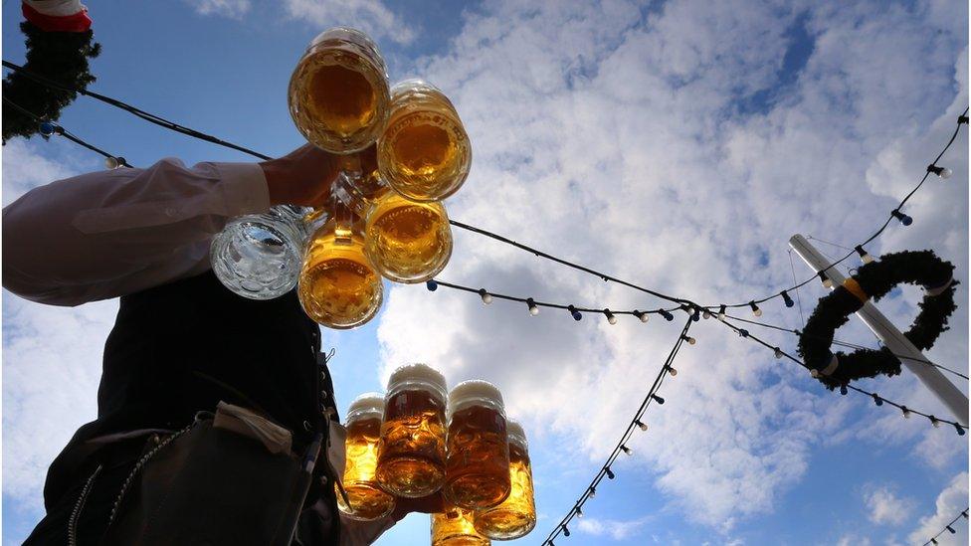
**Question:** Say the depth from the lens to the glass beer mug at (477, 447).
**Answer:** 123.2 centimeters

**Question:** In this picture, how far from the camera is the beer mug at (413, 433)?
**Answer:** 121.4 centimeters

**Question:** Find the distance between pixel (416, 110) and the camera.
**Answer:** 91.9 centimeters

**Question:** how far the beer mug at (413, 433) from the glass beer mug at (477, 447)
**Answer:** 10.4 centimeters

